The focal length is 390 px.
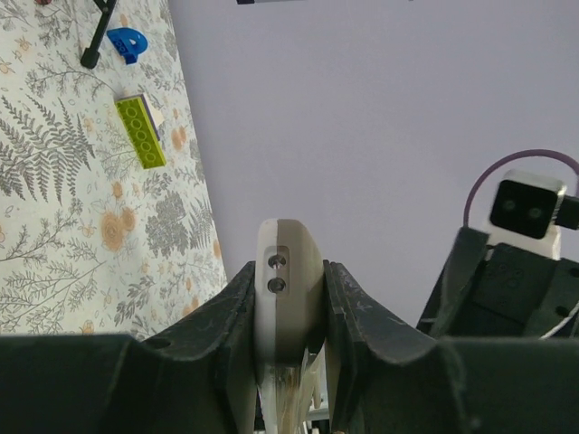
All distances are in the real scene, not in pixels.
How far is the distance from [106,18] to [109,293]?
308 millimetres

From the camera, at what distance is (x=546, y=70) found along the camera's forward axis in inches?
28.48

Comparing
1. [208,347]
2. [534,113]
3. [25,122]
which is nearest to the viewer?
[208,347]

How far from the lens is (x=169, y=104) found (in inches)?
26.91

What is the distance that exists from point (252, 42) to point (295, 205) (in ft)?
1.118

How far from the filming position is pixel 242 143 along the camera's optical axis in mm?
818

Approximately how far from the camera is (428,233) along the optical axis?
809 millimetres

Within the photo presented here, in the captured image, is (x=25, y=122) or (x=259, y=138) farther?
(x=259, y=138)

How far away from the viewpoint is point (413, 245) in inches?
32.19

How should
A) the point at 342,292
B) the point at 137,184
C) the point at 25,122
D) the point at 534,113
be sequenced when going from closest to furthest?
the point at 342,292 < the point at 25,122 < the point at 137,184 < the point at 534,113

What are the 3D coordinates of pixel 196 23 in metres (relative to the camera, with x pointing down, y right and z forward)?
(-0.387, -0.185, 0.785)

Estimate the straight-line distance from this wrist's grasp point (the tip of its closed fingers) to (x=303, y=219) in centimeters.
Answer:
68.6

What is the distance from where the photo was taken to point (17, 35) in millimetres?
357

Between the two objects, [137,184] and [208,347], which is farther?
[137,184]

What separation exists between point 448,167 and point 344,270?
0.726 m

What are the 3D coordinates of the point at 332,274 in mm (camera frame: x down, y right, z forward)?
(19, 14, 125)

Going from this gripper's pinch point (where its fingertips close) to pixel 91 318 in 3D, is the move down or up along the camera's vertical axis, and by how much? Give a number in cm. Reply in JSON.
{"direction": "down", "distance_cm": 8.1}

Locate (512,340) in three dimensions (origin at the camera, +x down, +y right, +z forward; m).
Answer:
(0.011, 0.020, 0.035)

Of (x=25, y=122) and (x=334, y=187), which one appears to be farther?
(x=334, y=187)

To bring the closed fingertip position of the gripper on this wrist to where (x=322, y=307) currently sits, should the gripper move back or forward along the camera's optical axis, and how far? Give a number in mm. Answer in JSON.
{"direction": "back", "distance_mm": 29}

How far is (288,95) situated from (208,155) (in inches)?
8.20

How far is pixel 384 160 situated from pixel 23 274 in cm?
64.8

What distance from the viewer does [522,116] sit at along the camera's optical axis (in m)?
0.743

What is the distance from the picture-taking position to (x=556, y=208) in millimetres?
267

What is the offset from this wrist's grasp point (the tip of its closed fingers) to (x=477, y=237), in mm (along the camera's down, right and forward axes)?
(-6, 132, 125)

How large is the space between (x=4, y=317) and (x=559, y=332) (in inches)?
15.44

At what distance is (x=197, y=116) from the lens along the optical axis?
81.6cm
